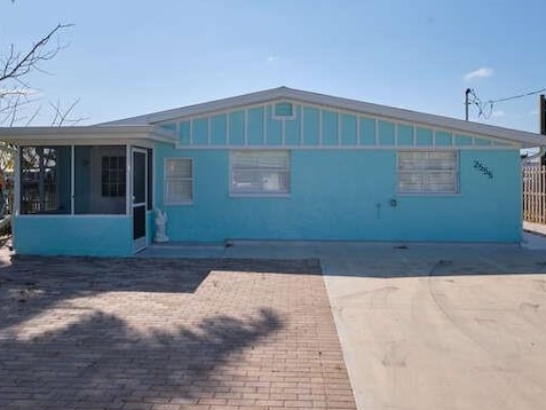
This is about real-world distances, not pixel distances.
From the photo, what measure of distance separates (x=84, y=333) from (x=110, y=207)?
7.22 m

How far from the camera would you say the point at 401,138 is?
12.4 meters

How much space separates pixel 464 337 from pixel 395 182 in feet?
23.7

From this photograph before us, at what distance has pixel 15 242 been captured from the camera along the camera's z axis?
37.3ft

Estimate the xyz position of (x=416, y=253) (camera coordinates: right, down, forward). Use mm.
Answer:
(3127, 1060, 11383)

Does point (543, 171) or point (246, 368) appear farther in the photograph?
point (543, 171)

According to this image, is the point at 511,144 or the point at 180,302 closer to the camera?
the point at 180,302

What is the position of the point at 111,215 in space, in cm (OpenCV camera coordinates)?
(-344, 23, 1121)

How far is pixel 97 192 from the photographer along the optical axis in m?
12.7

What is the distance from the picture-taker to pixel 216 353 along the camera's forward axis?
5.15 m

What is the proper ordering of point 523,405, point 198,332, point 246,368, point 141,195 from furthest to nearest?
point 141,195, point 198,332, point 246,368, point 523,405

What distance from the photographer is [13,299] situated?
24.1 feet

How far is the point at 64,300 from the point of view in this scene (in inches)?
287

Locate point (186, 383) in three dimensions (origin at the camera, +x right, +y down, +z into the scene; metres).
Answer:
(-0.73, 1.49, 4.42)

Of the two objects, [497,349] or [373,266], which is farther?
[373,266]

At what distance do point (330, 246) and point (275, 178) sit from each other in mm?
2140

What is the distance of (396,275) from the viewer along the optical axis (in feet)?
29.6

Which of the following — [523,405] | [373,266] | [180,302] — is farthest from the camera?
[373,266]

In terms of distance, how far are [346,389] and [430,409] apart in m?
0.70

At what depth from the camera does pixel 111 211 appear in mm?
12623

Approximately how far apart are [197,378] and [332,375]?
3.85 ft

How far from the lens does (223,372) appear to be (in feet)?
15.3

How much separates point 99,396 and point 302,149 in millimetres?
9095
